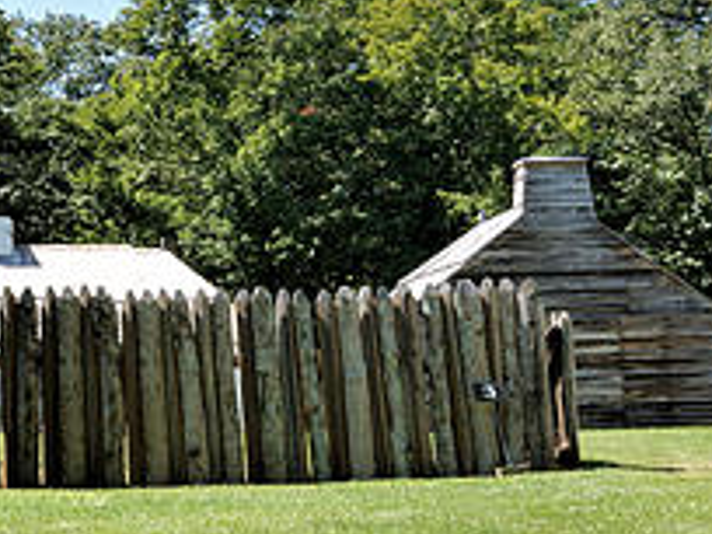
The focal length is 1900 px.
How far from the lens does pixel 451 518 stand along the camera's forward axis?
364 inches

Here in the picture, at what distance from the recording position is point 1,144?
47.4 meters

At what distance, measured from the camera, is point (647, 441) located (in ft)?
69.9

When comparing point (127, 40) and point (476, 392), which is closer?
point (476, 392)

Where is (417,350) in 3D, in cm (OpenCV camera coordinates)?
(39, 58, 1350)

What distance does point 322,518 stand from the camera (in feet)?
30.4

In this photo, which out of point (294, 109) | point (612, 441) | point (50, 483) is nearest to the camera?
point (50, 483)

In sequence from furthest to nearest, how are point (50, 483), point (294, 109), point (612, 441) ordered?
point (294, 109) > point (612, 441) > point (50, 483)

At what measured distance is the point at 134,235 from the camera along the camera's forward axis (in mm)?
50955

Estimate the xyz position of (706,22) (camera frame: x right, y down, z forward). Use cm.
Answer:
(914, -658, 5382)

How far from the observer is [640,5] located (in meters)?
54.6

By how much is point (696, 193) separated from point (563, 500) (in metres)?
38.3

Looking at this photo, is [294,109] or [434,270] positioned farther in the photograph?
[294,109]

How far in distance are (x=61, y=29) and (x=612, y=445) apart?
46.2 metres

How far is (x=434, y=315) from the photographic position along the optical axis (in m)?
13.6

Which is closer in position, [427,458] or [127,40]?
[427,458]

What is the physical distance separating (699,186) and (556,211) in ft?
59.8

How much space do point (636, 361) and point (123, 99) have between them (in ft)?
80.4

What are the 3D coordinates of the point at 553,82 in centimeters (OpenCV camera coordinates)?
(522, -510, 5428)

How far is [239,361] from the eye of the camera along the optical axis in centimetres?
1304

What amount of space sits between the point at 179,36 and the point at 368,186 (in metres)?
8.00

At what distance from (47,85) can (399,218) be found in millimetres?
19441

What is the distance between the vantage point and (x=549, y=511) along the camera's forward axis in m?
9.70
